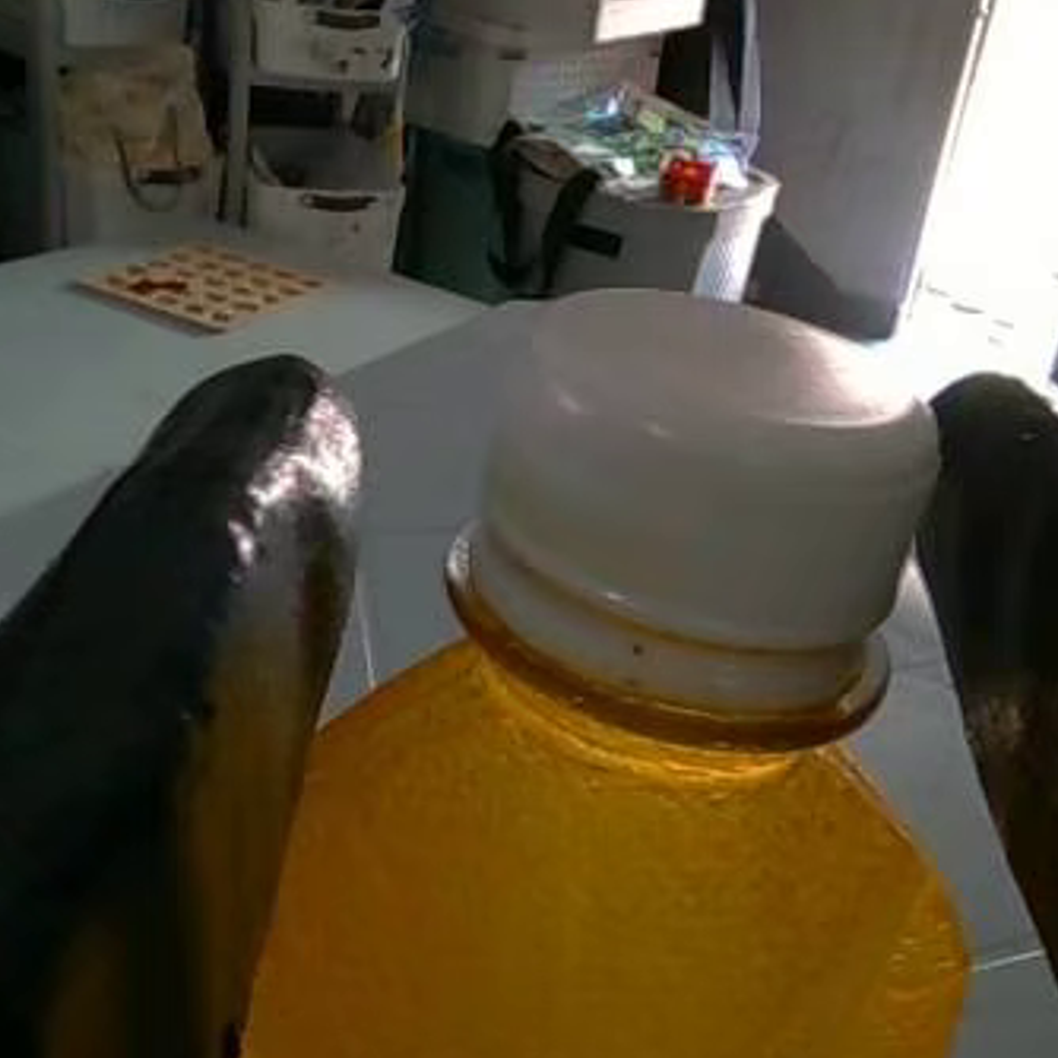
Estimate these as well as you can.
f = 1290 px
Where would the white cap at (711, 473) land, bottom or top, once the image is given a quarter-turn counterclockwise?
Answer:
top
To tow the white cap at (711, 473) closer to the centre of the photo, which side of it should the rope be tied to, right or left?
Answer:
left
